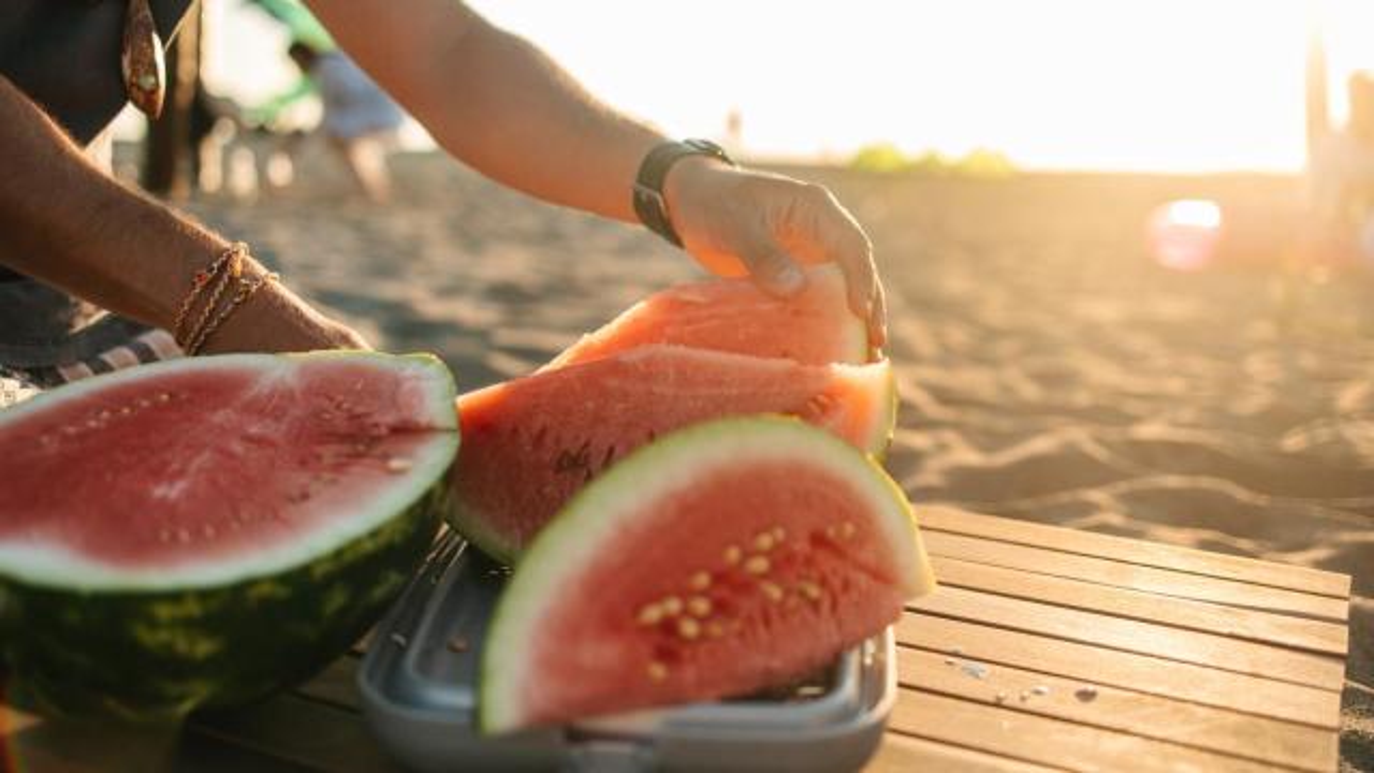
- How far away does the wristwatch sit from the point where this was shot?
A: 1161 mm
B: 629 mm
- A
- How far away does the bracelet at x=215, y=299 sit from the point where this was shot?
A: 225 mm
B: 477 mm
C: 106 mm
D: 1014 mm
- D
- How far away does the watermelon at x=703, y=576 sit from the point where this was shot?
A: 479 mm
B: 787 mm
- B
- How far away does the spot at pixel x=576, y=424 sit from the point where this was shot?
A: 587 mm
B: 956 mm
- B
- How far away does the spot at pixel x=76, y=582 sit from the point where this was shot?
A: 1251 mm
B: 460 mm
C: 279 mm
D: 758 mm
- D
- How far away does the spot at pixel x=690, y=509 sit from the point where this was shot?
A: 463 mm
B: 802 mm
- B
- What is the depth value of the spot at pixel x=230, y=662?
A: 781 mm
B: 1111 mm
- A
